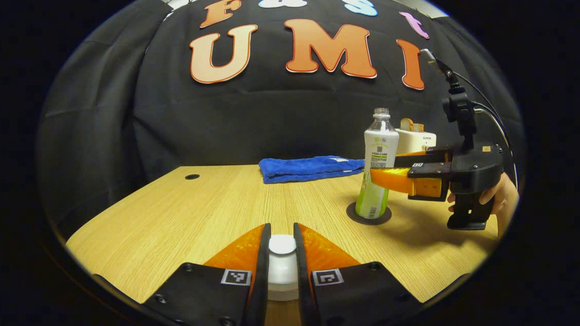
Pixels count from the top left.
### Where along the depth axis is pixel (x=354, y=56), counting from the camera?
Looking through the camera, pixel (x=354, y=56) is about 47.6 centimetres away.

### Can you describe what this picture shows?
A fisheye view shows a gripper with orange fingers holding a white round object over a wooden table, while another handheld gripper reaches for a bottle near a blue towel, in front of a black backdrop with colorful letters.

### What's farther from the viewpoint: the folded blue towel near (x=310, y=167) or the wooden table near (x=197, y=211)?
Checking the folded blue towel near (x=310, y=167) against the wooden table near (x=197, y=211), the farther from the camera turns out to be the folded blue towel.

### From where this photo was taken, how far away is the point near (x=282, y=249)?
In camera coordinates, the point near (x=282, y=249) has a depth of 10.4 centimetres.

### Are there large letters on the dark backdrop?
Yes, there are

### How far does the coaster near (x=369, y=221) lie from the point of view of this shot?
As far as I can tell, the coaster near (x=369, y=221) is 27.7 centimetres from the camera.

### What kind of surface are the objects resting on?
A light wooden tabletop

